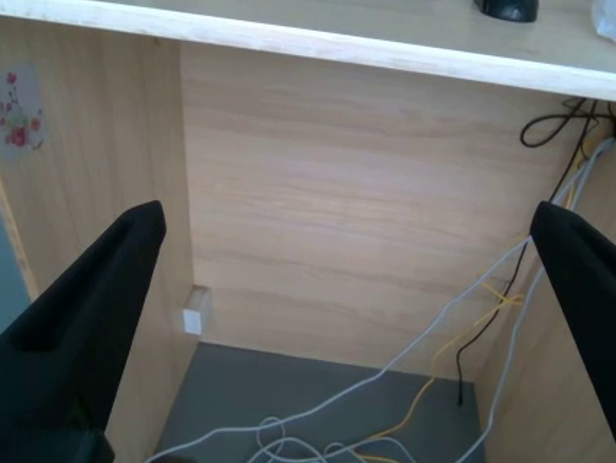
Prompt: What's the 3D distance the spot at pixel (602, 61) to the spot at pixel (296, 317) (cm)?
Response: 91

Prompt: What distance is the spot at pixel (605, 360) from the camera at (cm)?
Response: 10

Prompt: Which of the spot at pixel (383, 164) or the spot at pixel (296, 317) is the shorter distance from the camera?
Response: spot at pixel (383, 164)

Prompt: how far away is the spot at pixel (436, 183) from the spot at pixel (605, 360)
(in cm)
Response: 83

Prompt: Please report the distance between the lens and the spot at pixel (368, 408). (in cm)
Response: 112

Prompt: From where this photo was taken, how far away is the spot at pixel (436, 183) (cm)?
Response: 90

